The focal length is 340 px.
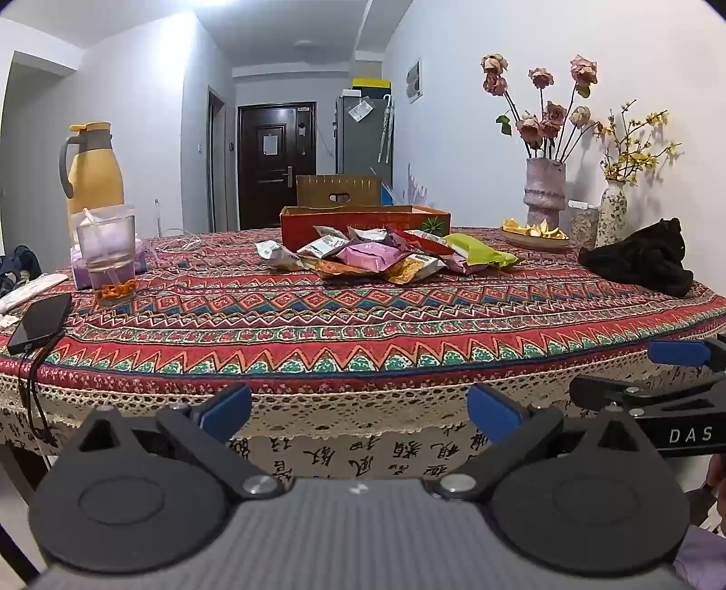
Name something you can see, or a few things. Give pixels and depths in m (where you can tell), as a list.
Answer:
- cable (32, 376)
- yellow jug (93, 170): 0.462 m
- shallow red cardboard box (363, 220): 0.600 m
- glass (109, 254)
- black cloth (645, 261): 0.412 m

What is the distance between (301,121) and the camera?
435.5 cm

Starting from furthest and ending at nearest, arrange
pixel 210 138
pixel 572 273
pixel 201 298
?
pixel 210 138 → pixel 572 273 → pixel 201 298

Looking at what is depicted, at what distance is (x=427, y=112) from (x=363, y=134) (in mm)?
1101

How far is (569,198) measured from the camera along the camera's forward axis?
868 millimetres

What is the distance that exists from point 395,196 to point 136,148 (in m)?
2.472

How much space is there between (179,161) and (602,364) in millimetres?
3072

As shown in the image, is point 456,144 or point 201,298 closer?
point 201,298

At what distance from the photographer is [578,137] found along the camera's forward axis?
0.764 meters

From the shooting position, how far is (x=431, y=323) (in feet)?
0.985

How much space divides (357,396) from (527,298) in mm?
262

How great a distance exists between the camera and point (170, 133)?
2313 mm

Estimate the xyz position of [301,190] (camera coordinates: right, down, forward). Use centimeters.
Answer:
(-26.5, -49.5, 143.2)

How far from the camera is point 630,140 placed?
20.84 inches

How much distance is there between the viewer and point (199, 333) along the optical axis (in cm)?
27.6

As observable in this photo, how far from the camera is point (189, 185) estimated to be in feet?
9.001

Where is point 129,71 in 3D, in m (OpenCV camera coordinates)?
(-2.119, -2.099, 1.990)

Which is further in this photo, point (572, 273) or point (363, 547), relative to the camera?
point (572, 273)
